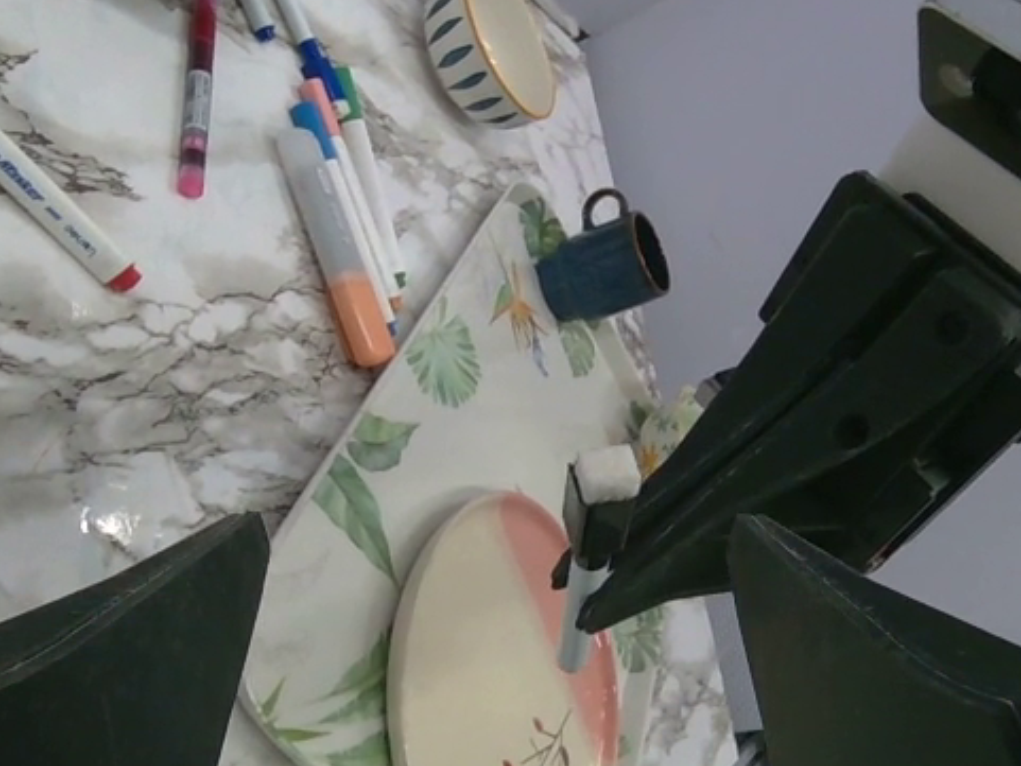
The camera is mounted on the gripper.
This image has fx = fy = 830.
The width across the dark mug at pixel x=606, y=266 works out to 9.2 cm.
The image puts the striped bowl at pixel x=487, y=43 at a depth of 51.0 cm.
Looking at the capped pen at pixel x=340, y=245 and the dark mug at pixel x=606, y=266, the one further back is the dark mug.
